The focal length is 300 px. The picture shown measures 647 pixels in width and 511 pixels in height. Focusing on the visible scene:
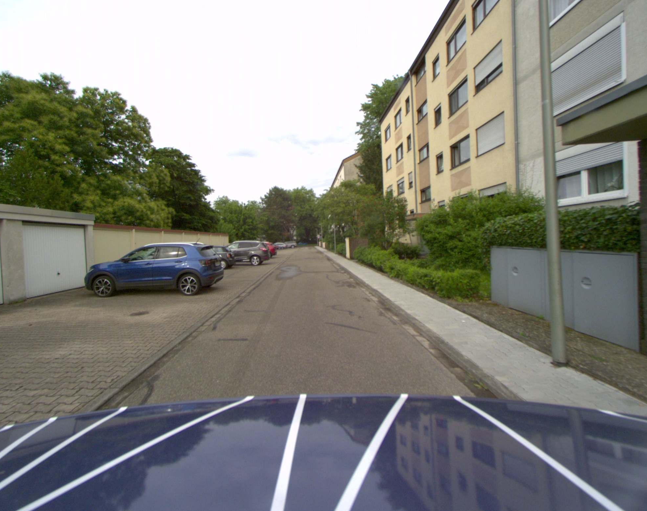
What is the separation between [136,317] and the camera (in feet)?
22.6

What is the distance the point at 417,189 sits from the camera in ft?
68.8

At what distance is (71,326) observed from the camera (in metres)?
6.12

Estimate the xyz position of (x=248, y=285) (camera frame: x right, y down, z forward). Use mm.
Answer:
(-2973, 1148, 11590)

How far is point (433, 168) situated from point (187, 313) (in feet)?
53.8

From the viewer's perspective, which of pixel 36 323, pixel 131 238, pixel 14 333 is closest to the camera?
pixel 14 333

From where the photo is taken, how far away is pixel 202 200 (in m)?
29.2

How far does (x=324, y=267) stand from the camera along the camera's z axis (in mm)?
18287

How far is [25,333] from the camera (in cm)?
560

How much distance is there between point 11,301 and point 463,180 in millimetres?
17591

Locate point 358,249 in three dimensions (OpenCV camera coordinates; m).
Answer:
(1.99, -0.37, 17.91)

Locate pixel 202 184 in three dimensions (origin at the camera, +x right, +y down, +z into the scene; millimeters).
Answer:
(-12724, -7452, 30268)

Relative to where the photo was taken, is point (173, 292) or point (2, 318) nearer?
point (2, 318)

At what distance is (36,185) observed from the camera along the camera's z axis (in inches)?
552

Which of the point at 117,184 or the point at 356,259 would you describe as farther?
the point at 117,184

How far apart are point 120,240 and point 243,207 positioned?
4976 centimetres

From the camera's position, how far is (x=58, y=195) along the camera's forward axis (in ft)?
54.0

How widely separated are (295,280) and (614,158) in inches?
409

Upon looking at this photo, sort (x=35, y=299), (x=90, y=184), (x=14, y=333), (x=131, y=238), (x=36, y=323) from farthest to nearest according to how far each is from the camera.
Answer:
(x=90, y=184)
(x=131, y=238)
(x=35, y=299)
(x=36, y=323)
(x=14, y=333)

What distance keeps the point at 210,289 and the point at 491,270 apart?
826 centimetres

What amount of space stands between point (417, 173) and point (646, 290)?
18911mm

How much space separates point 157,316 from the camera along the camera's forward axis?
6931mm

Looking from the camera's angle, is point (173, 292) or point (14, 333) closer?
point (14, 333)
